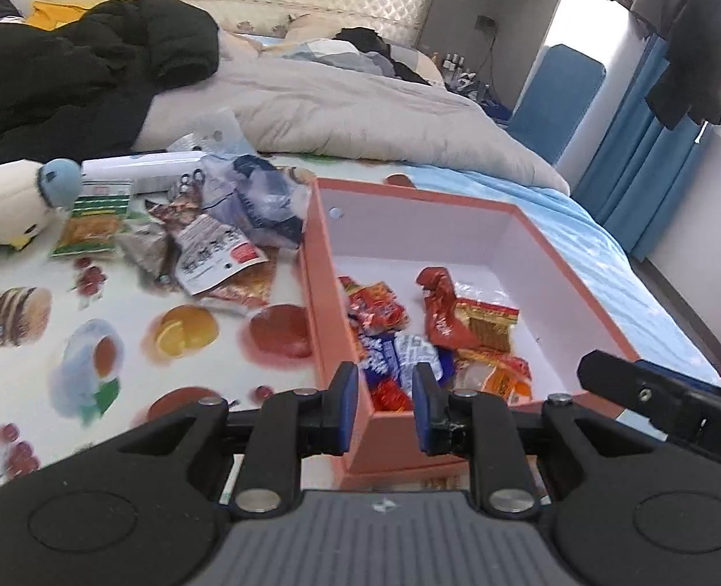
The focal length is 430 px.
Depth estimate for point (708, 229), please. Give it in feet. Looking through the camera, point (708, 229) is about 5.4 feet away.
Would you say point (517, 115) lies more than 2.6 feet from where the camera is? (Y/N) Y.
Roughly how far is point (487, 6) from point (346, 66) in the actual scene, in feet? The distance of point (487, 6) from point (346, 66) is about 3.9 feet.
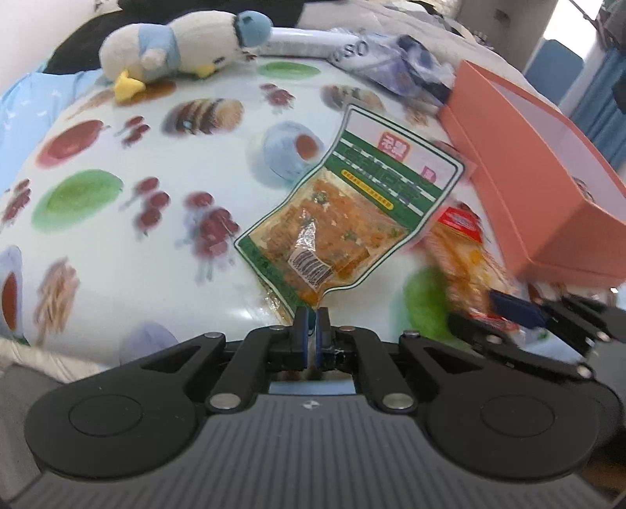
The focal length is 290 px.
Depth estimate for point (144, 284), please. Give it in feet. Looking through the camera, point (144, 284) is about 0.6 feet away.
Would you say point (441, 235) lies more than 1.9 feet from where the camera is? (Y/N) N.
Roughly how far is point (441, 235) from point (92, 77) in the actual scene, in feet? The distance of point (441, 235) from point (92, 77) is about 2.0 feet.
